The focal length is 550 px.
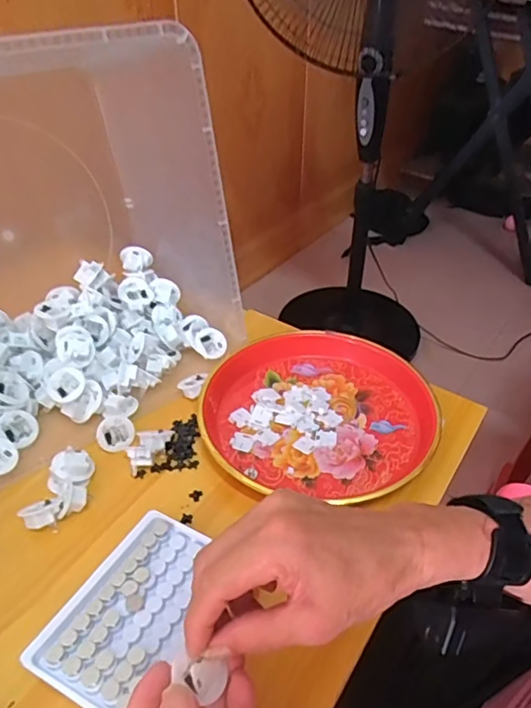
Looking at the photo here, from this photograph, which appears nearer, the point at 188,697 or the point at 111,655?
the point at 188,697

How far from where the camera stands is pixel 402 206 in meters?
1.659

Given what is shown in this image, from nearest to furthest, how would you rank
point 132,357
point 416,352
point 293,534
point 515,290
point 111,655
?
point 293,534
point 111,655
point 132,357
point 416,352
point 515,290

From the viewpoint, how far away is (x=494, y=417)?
3.842 feet

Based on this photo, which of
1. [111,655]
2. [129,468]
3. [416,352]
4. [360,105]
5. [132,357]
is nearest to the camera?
[111,655]

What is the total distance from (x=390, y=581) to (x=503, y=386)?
1079mm

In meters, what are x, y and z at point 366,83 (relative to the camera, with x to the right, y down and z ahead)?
(0.162, -0.416, 0.899)

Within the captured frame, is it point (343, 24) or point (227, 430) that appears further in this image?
point (343, 24)

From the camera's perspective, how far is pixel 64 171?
0.535 meters

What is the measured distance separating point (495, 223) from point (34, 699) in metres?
1.819

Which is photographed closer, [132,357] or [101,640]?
[101,640]

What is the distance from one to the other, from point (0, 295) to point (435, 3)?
1182 mm

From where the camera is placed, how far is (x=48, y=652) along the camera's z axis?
1.108 feet

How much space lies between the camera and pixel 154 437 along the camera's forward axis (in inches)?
18.91

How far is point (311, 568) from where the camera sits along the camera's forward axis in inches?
10.27

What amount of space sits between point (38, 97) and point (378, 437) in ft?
1.335

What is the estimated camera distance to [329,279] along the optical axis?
1500 millimetres

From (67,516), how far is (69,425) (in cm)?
9.2

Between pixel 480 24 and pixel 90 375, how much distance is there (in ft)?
4.277

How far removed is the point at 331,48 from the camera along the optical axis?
0.839 metres

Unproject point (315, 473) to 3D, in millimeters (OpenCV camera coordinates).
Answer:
(45, 106, 471)

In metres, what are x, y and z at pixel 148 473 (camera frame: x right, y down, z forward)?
(-0.099, 0.105, 0.474)

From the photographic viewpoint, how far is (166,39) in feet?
1.394
